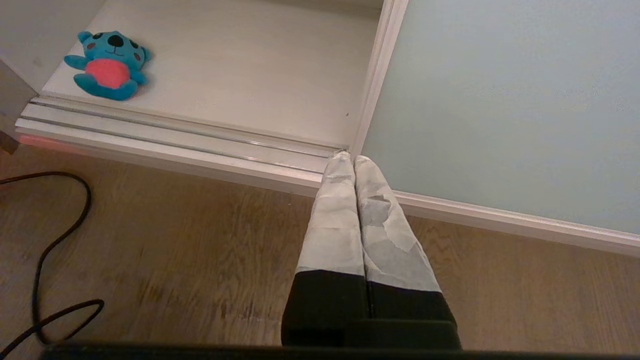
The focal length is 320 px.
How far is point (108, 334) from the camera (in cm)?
61.6
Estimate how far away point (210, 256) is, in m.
0.69
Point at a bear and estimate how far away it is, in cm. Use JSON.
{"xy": [107, 68], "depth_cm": 69.5}
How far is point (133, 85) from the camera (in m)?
0.73
